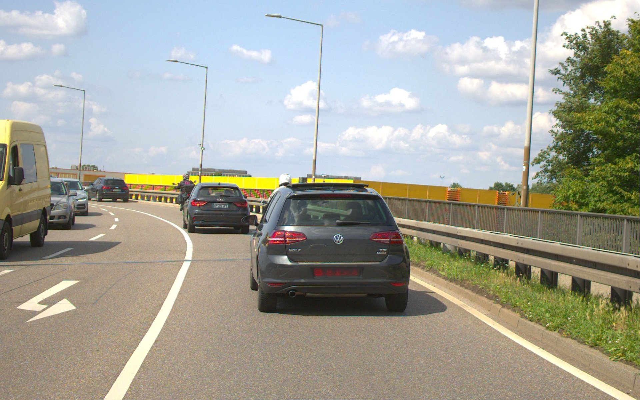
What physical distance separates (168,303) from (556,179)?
55.6ft

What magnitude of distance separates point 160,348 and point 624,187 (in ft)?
59.0

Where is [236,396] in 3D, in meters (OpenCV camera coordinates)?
(-0.58, 1.42, 8.15)

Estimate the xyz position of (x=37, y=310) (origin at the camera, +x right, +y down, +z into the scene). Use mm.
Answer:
(-3205, 1300, 13072)

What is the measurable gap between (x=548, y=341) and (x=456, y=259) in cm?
831

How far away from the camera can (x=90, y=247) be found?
23967mm

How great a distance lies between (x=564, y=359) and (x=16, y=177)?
13.6m

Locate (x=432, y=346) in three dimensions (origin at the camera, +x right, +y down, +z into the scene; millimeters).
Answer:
(1055, 1375, 10474)

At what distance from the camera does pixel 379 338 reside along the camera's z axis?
36.4 ft

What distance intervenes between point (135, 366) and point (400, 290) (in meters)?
3.74

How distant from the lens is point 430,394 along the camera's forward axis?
819cm

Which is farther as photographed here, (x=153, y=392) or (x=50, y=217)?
(x=50, y=217)

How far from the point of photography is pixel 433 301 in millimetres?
14504

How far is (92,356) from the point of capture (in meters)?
9.82

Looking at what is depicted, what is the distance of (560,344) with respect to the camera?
10387 mm

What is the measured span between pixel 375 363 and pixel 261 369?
0.99 meters

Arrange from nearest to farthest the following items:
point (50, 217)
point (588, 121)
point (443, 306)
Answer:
point (443, 306) → point (50, 217) → point (588, 121)

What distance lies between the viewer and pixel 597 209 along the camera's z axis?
24.9 metres

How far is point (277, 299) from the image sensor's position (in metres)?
12.3

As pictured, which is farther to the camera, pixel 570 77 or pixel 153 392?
pixel 570 77

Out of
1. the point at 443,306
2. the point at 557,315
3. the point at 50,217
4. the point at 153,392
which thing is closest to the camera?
the point at 153,392

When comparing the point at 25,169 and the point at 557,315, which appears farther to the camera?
the point at 25,169

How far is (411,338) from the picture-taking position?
11314mm
